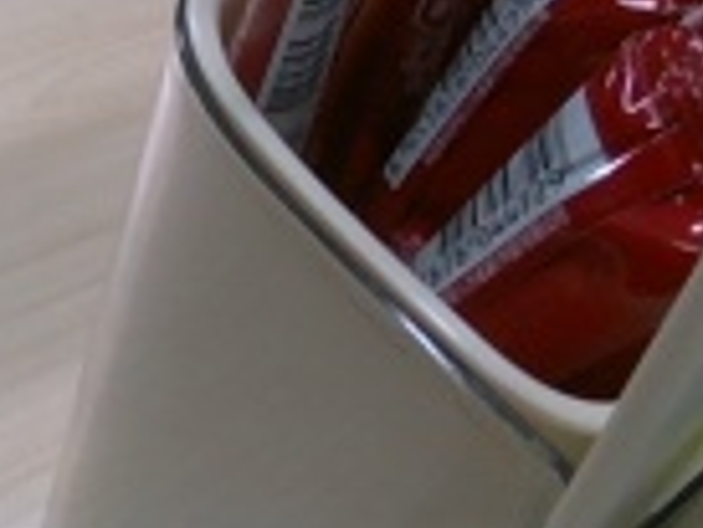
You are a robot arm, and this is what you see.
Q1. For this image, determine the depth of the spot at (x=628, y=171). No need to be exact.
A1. 11 cm

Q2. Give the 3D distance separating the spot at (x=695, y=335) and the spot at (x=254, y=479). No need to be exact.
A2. 6 cm

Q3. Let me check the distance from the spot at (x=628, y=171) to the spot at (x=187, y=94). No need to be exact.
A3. 4 cm

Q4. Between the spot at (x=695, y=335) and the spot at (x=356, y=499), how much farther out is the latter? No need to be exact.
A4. 4 cm

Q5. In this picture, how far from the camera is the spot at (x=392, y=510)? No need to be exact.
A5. 12 cm

